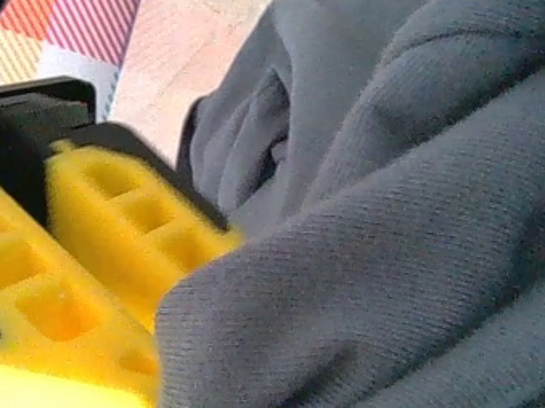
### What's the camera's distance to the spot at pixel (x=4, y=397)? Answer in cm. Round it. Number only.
8

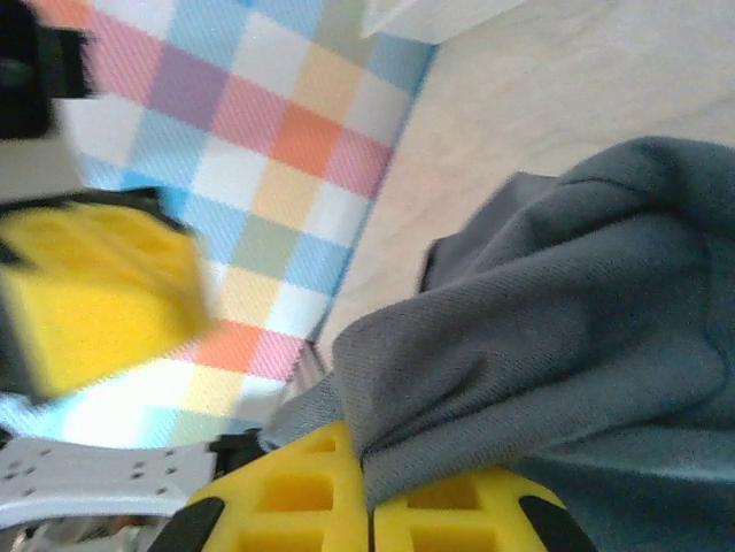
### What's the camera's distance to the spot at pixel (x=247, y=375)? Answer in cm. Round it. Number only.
75

